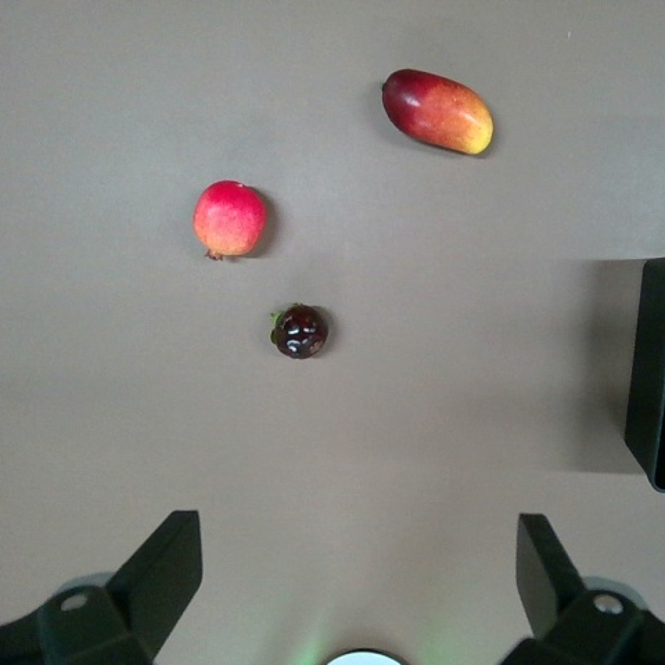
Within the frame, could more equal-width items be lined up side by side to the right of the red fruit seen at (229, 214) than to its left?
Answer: yes
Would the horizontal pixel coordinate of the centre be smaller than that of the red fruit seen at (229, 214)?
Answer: no
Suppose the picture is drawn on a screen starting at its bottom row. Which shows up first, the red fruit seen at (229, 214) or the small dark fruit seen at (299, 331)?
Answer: the small dark fruit
